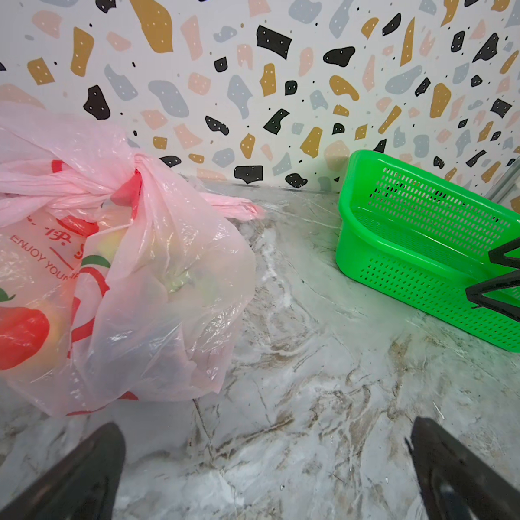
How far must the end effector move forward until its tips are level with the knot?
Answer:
Approx. 19.1 cm.
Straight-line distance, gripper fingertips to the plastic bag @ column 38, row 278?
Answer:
Approx. 22.4 cm.
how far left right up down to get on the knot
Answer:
Left 12.0 cm, up 3.5 cm.
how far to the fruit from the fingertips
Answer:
Approx. 18.3 cm.
